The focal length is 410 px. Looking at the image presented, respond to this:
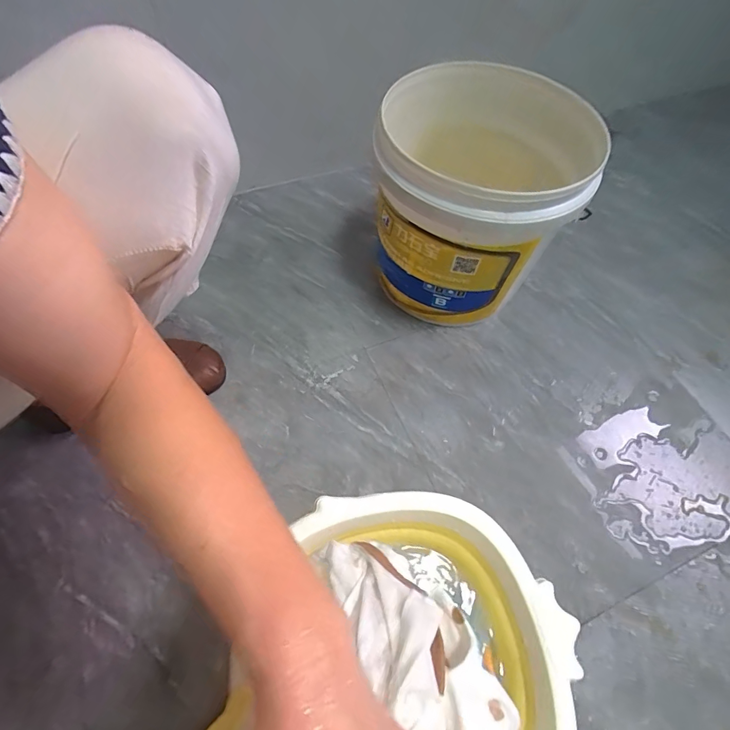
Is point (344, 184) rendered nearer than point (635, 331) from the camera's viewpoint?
No

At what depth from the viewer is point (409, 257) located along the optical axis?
522mm

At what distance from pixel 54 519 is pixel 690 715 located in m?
0.693

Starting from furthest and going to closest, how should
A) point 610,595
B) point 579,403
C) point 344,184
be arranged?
point 344,184 → point 579,403 → point 610,595

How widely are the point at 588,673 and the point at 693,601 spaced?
0.501 ft

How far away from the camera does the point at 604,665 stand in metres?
0.417

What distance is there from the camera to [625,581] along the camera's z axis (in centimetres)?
45.9

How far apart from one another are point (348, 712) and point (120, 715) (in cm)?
36.0

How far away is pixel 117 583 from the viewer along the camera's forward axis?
16.95 inches

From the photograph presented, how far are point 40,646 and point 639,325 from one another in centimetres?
84.6

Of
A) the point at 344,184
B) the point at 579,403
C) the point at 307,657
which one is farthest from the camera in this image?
the point at 344,184

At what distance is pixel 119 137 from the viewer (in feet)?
0.754

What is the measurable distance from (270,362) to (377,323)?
0.168 metres

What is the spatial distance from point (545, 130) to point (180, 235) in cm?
49.2

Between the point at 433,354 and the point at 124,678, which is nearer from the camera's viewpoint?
the point at 124,678

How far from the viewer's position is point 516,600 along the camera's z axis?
366mm

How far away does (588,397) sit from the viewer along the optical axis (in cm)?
56.2

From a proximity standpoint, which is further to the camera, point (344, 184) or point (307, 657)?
point (344, 184)

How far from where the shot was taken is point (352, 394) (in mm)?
550

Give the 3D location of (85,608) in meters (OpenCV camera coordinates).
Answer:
(-0.288, 0.251, 0.419)

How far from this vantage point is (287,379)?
21.96 inches

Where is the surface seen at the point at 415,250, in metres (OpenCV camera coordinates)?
(0.063, -0.142, 0.506)

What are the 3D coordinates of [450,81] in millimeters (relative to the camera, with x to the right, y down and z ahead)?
(112, -373, 536)
